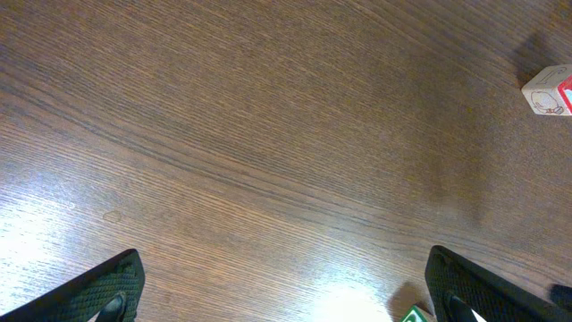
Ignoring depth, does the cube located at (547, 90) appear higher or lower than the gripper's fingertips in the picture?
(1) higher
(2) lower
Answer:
1
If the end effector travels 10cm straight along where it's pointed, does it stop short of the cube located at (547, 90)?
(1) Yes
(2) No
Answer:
1
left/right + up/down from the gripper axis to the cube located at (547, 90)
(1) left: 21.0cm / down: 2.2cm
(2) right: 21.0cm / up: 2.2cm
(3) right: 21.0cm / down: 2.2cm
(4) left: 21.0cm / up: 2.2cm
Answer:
2
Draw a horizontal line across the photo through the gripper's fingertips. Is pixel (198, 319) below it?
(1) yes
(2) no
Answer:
1
